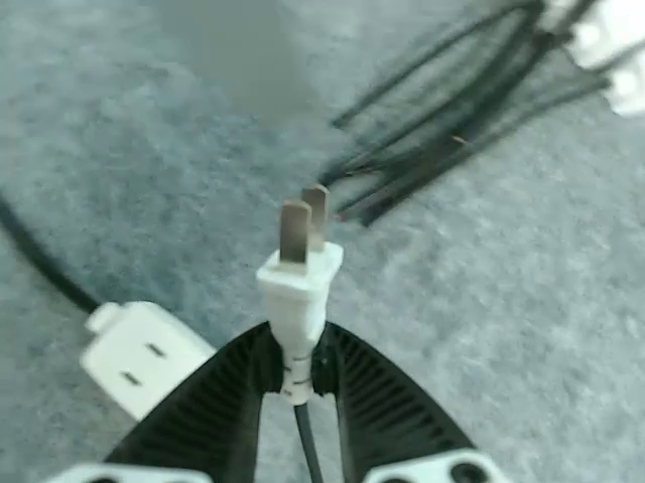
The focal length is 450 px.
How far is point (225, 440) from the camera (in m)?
0.084
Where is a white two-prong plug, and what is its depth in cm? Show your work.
Pixel: (299, 277)
Opposite edges: (258, 284), (326, 300)
Span in the image = sqrt((326 - 258)^2 + (300 - 284)^2) = 70 px
Real span: about 1.5 cm
Depth = focal length * real span / span in the image = 450 * 1.5 / 70 = 9.6 cm
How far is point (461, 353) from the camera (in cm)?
18.4
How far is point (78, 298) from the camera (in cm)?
16.4
